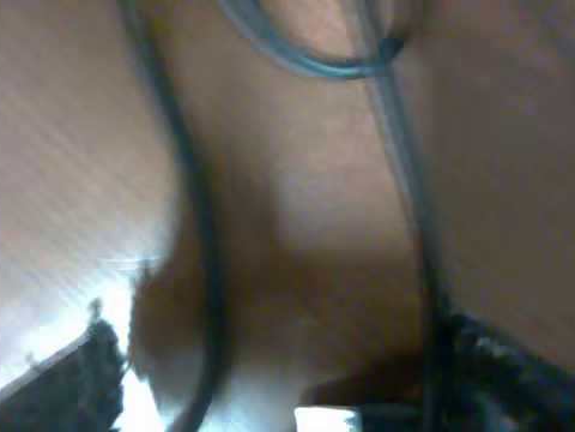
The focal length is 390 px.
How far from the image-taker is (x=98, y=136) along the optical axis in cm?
9.8

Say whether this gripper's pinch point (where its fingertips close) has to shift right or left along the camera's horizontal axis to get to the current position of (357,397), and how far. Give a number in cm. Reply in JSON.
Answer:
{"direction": "right", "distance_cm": 2.2}

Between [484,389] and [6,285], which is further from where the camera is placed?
[6,285]

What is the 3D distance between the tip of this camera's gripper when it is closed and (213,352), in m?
0.01

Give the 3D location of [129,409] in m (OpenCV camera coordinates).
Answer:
(-0.042, 0.051, 0.100)

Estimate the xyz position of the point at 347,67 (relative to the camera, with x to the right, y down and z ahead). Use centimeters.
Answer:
(1.5, -3.7, 9.7)

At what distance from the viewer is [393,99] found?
97 millimetres

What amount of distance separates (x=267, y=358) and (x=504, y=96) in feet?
0.28

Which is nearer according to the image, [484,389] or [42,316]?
[484,389]

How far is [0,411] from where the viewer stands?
0.06m

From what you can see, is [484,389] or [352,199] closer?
[484,389]

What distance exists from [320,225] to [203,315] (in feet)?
0.12

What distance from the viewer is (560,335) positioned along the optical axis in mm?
98

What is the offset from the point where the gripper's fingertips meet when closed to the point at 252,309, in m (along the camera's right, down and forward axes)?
(-0.004, -0.011, 0.004)

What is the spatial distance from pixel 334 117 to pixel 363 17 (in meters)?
0.03

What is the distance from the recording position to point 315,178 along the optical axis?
9.8 cm

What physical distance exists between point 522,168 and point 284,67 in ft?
0.21

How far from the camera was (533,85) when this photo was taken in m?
0.10

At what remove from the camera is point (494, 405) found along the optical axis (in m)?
0.06

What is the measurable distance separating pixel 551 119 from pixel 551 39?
0.02m

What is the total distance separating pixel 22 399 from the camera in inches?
2.43

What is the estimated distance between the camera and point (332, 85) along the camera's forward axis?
9.7 centimetres

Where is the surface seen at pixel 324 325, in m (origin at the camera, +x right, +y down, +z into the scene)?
(0.009, 0.027, 0.095)

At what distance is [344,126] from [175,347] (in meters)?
0.07
